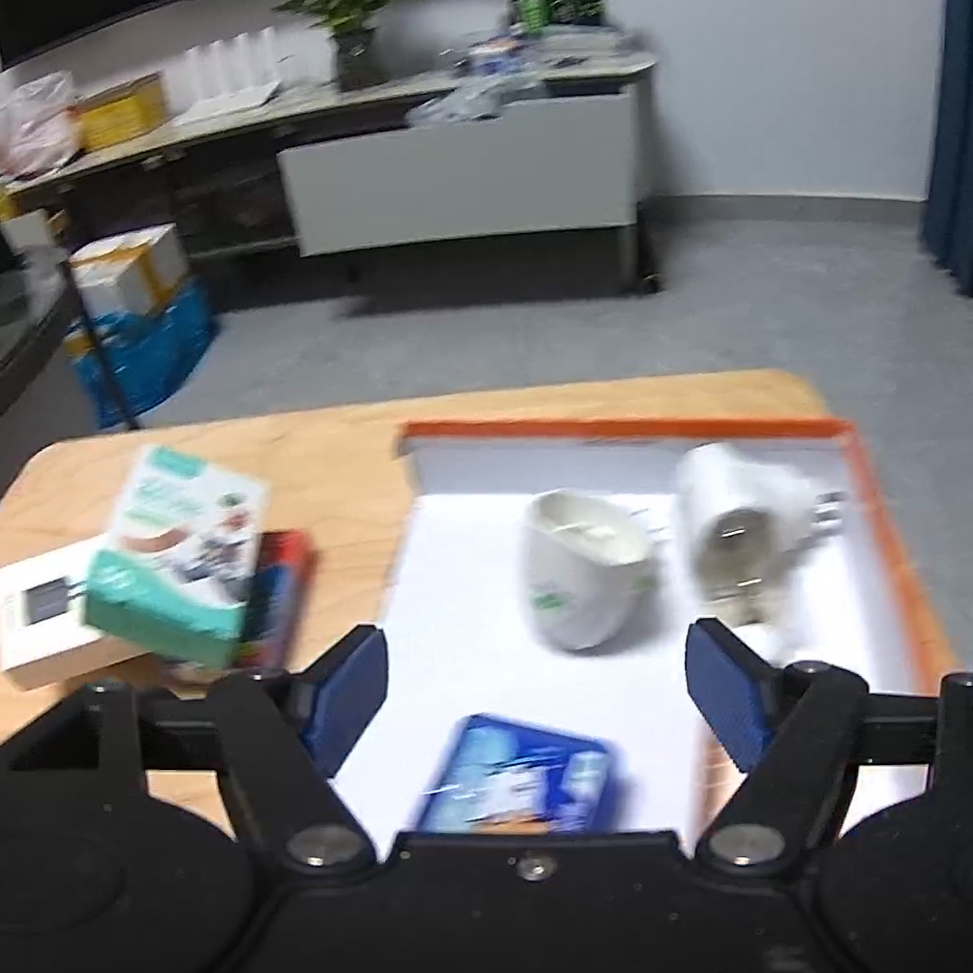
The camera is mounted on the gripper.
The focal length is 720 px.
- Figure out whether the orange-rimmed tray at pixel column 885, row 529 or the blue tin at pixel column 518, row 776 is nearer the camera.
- the blue tin
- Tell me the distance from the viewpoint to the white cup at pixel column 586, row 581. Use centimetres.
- 26.9 centimetres
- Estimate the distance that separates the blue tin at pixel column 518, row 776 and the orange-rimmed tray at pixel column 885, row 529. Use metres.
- 0.182 metres
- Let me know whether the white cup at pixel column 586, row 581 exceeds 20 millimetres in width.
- yes
